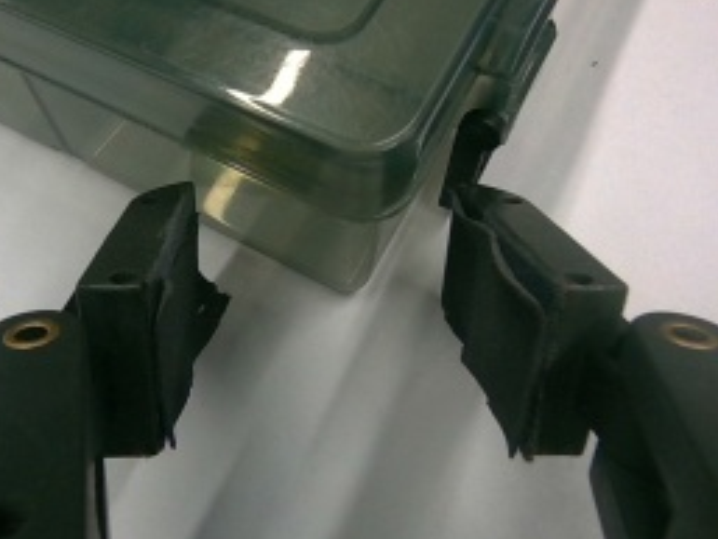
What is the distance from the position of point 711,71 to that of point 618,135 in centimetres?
2.9

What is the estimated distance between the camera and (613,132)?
0.130 meters

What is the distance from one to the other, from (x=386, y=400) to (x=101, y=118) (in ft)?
0.210

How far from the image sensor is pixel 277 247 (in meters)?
0.106

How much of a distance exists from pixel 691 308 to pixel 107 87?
0.103 m

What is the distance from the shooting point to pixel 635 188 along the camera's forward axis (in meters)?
0.124

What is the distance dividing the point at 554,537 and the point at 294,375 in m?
0.046

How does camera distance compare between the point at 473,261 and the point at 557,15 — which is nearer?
the point at 473,261

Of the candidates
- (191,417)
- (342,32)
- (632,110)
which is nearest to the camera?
(342,32)

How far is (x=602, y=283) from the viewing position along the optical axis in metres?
0.069

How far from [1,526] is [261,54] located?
5.7 cm

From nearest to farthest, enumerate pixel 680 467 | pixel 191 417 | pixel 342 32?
pixel 680 467, pixel 342 32, pixel 191 417

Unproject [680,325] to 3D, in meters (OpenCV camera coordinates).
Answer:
(0.033, 0.006, 0.068)

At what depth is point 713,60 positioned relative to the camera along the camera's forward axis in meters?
0.141

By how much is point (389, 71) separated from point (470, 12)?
0.60 inches

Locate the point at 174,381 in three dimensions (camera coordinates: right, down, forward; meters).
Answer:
(-0.023, 0.014, 0.074)

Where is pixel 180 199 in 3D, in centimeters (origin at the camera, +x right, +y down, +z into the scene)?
(-2.6, -1.0, 8.4)

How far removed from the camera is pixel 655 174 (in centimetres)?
12.6

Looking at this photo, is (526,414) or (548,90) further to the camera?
(548,90)

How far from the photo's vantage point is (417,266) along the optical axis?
11.3 cm

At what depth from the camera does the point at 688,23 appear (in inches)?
5.73

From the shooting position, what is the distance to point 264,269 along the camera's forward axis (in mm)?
111

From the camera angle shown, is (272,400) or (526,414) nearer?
(526,414)
